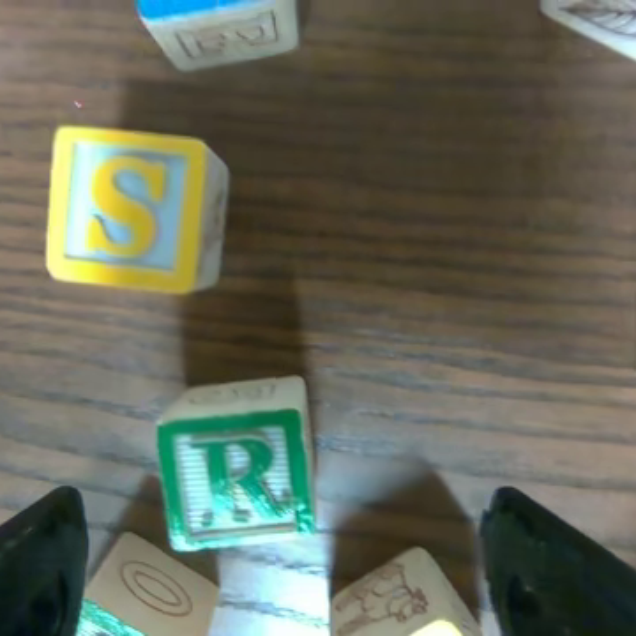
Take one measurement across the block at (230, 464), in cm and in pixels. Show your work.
True span ≈ 3.0 cm
Edge pixels: (162, 472), (312, 455)
Span in the image = √((312 − 162)² + (472 − 455)²) = 151 px
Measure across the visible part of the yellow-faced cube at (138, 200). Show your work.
True span ≈ 3.0 cm
Edge pixels: (129, 287), (145, 134)
Span in the image = √((145 − 129)² + (287 − 134)²) = 154 px
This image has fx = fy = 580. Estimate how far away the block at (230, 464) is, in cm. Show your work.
Distance from the camera = focal length × true span / span in the image = 580 × 3.0 / 151 = 11.5 cm
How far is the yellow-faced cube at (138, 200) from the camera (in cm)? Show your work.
Distance from the camera = focal length × true span / span in the image = 580 × 3.0 / 154 = 11.3 cm
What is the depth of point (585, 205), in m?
0.135
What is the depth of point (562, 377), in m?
0.140
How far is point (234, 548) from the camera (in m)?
0.149
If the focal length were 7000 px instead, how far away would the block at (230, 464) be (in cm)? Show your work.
Distance from the camera = focal length × true span / span in the image = 7000 × 3.0 / 151 = 139.1 cm
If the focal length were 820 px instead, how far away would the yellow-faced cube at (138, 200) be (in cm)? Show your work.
Distance from the camera = focal length × true span / span in the image = 820 × 3.0 / 154 = 16.0 cm
